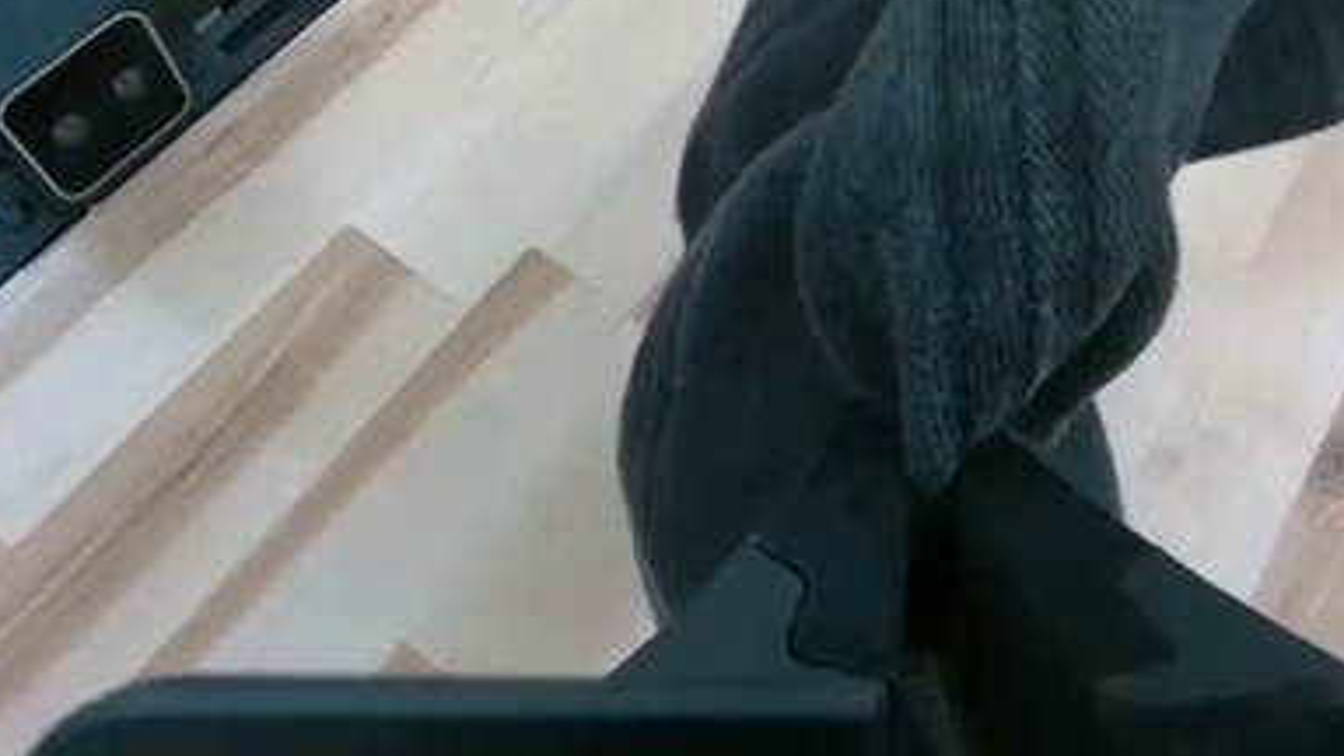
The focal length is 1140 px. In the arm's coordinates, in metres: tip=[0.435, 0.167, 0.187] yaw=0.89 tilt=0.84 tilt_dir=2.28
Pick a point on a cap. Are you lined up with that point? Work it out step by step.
Cap: pixel (1027, 134)
Where the gripper would land, going straight down: (911, 436)
Gap right in the image ≈ 0.003 m
Gap up in the image ≈ 0.020 m
Image right, in the arm's axes = (cos(yaw), sin(yaw)) = (cos(0.89), sin(0.89)) = (0.629, 0.777)
Image up, in the arm's axes = (-sin(yaw), cos(yaw)) = (-0.777, 0.629)
Move = gap right × image right + gap up × image up = 0.003 × (0.629, 0.777) + 0.020 × (-0.777, 0.629) = (-0.014, 0.015) m
Goal = tip + move = (0.435, 0.167) + (-0.014, 0.015) = (0.421, 0.182) m
Distance to move = √((-0.014)² + 0.015²) = 0.021 m
Lined up (within 0.02 m)? 0.021 ≥ 0.02, so no
